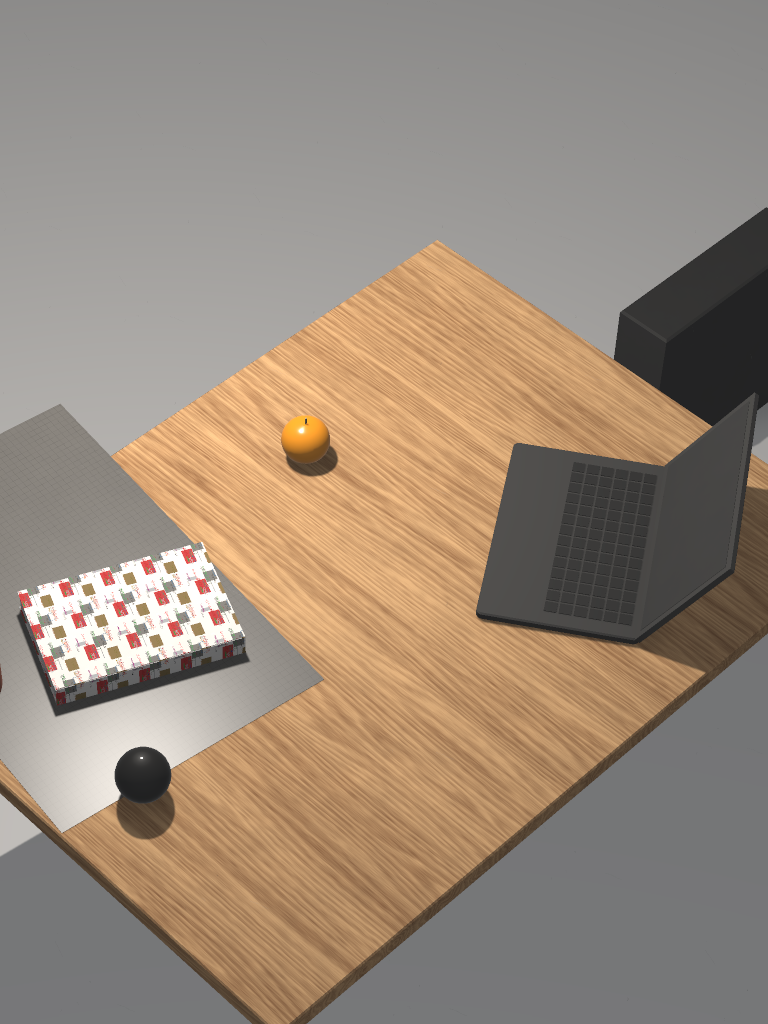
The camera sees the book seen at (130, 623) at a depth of 3.21 meters.
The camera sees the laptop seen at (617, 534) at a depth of 3.35 meters.
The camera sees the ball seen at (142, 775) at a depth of 3.01 meters.
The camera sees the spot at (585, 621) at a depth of 3.25 meters.
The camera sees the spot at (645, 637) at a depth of 3.23 meters.
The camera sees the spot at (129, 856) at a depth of 3.01 meters.
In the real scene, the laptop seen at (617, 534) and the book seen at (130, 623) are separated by 0.64 meters, point to point.
